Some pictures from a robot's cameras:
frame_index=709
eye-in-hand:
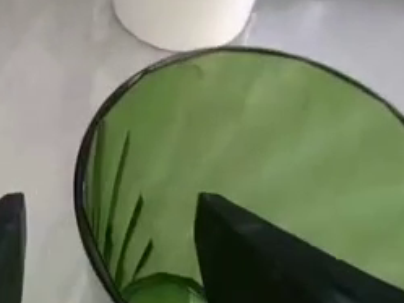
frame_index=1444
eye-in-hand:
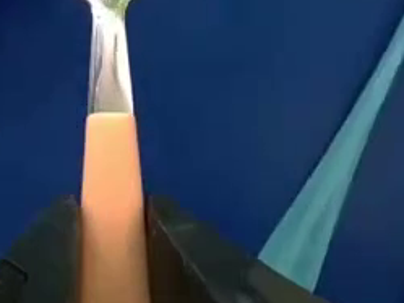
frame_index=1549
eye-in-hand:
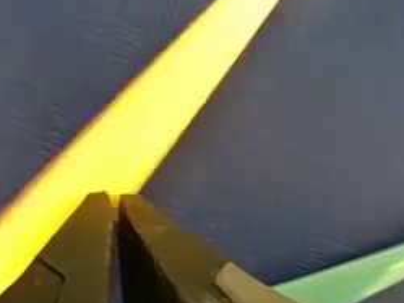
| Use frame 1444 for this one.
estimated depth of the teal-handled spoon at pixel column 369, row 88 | 196 millimeters |
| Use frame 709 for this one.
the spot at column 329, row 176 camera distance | 168 millimeters |
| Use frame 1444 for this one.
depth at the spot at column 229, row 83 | 196 millimeters |
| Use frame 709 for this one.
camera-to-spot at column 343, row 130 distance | 166 millimeters |
